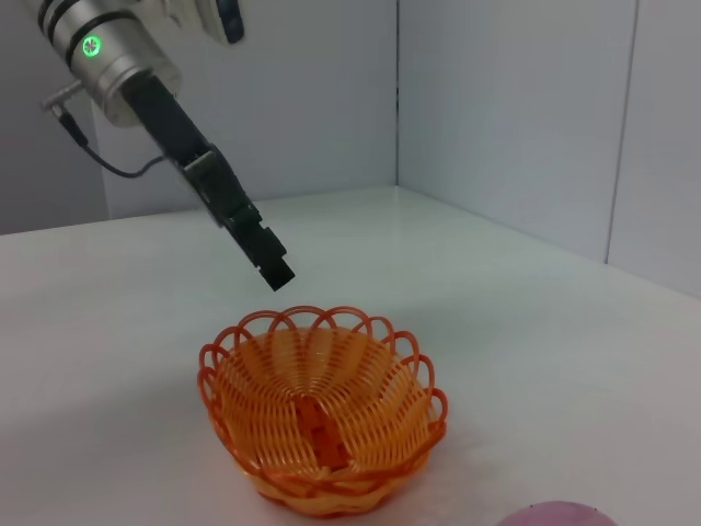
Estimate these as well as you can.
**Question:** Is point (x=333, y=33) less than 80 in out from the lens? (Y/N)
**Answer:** Y

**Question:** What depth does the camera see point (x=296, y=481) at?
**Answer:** 11.0 in

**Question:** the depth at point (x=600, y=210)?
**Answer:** 24.3 in

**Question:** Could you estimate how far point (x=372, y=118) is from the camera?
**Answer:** 35.9 in

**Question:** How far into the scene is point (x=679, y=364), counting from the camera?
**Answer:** 17.3 in

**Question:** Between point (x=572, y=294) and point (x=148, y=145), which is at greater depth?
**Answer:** point (x=148, y=145)

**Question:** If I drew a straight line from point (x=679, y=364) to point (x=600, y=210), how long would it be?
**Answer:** 8.4 in

